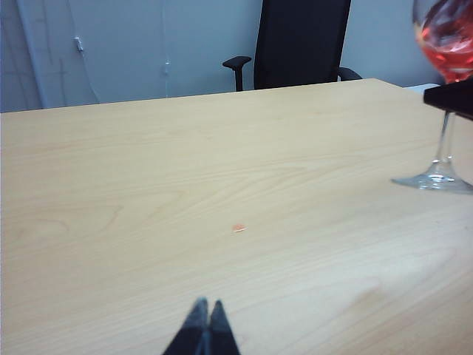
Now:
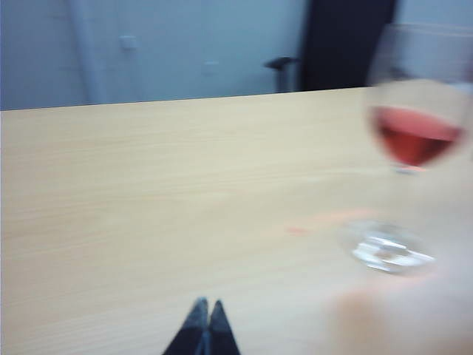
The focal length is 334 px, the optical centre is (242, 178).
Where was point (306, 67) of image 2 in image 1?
[264, 66]
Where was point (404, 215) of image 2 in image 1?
[348, 204]
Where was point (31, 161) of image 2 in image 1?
out of view
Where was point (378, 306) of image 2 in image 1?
[320, 291]
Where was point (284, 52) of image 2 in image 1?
[241, 51]
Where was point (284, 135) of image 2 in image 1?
[237, 133]
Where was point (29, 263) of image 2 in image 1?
out of view
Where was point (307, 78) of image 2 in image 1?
[266, 76]
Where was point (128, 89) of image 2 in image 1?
[81, 91]
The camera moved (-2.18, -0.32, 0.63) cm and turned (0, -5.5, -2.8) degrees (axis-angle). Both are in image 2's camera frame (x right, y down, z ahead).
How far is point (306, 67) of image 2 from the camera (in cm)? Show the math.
Same point in image 1: (264, 66)
Lens distortion: small
Without the rotation = (264, 66) rotated by (0, 5.5, 2.8) degrees = (302, 67)
Parallax in x = 302 - 306 = -4 px, too small to triangulate
Depth by eye ~ 209.3 cm
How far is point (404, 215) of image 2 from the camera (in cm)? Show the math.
Same point in image 1: (348, 204)
Lens distortion: small
Without the rotation = (348, 204) rotated by (0, 5.5, 2.8) degrees = (383, 211)
Parallax in x = 383 - 404 = -21 px
Pixels from centre = 383 - 242 = 141 px
Depth = (focal length * move right - pixels from centre * move ahead) / parallax = (334 * (-2.18) - 141 * 0.63) / (-21) = (-728.12 - 88.83) / (-21) = -816.95 / (-21) = 38.9 cm
